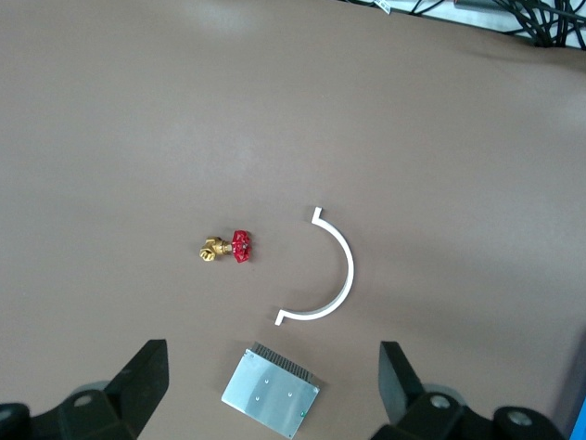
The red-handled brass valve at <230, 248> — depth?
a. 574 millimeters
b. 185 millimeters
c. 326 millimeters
a
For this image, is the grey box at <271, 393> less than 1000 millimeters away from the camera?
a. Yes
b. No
a
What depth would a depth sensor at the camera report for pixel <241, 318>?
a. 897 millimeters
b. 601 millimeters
b
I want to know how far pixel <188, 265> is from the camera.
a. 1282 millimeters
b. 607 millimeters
b
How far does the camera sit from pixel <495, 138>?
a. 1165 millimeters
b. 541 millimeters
b
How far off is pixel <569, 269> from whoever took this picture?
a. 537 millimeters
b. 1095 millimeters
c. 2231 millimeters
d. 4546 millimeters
a
